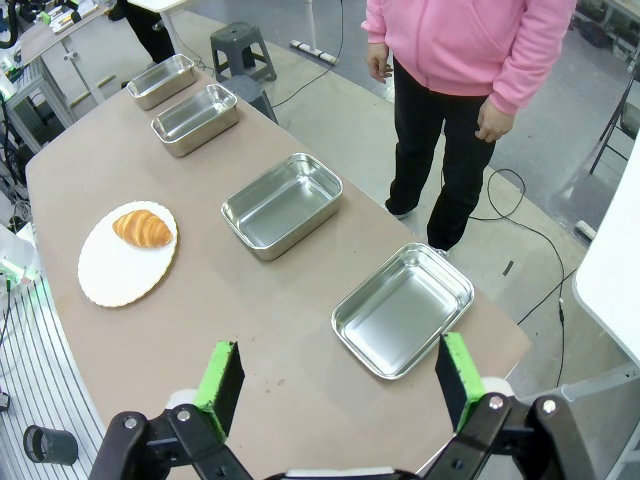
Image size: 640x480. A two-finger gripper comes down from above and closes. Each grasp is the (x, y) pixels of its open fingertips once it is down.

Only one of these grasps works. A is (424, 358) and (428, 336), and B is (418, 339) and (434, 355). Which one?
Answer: B

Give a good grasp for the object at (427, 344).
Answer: [[371, 264], [394, 293]]

